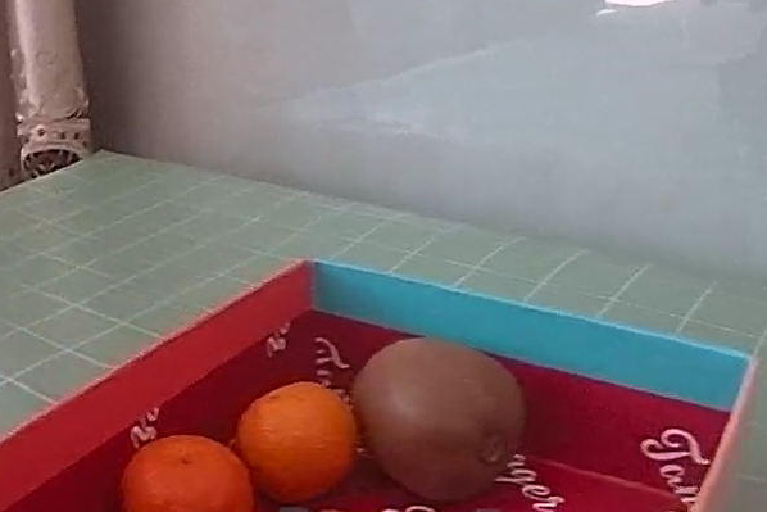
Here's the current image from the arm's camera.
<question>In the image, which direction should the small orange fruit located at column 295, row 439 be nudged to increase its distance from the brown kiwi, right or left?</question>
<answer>Left</answer>
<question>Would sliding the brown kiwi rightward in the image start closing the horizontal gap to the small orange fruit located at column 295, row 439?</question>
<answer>No</answer>
